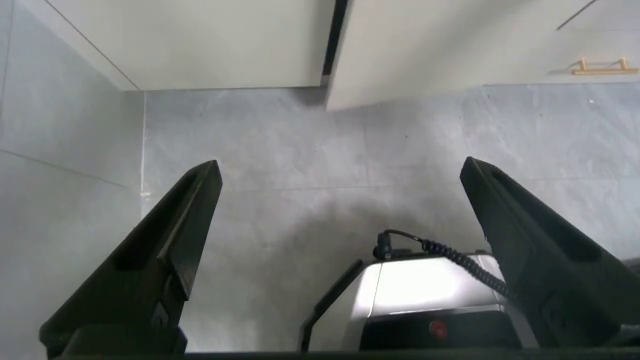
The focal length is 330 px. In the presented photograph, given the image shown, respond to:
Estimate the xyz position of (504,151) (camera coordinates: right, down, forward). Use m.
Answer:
(0.511, -0.079, 0.887)

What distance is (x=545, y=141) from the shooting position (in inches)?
35.91

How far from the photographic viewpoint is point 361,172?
82.3 centimetres

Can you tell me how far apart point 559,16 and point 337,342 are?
674 mm

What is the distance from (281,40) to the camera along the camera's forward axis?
0.571 m

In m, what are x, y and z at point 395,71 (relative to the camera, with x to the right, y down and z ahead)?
(0.167, -0.233, 0.699)

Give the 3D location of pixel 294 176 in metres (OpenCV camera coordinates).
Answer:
(-0.057, -0.010, 0.807)

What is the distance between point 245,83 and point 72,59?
0.302 meters

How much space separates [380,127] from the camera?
2.786 ft

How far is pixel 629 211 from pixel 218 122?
45.44 inches

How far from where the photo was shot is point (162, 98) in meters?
0.797

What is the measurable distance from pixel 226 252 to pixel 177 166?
0.771 feet

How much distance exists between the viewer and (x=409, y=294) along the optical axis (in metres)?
0.541

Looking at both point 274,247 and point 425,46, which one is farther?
point 274,247

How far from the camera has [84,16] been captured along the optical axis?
47.2 centimetres

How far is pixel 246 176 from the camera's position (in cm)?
79.5

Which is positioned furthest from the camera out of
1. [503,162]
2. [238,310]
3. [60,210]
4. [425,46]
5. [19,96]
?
[503,162]

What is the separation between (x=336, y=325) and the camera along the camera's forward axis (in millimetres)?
540

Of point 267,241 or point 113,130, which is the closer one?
point 113,130

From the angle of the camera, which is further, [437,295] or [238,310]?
[238,310]

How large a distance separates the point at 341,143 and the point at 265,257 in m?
0.337

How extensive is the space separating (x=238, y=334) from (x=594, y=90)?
47.63 inches

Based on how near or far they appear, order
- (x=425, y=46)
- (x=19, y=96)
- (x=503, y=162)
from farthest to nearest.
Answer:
(x=503, y=162) > (x=425, y=46) > (x=19, y=96)
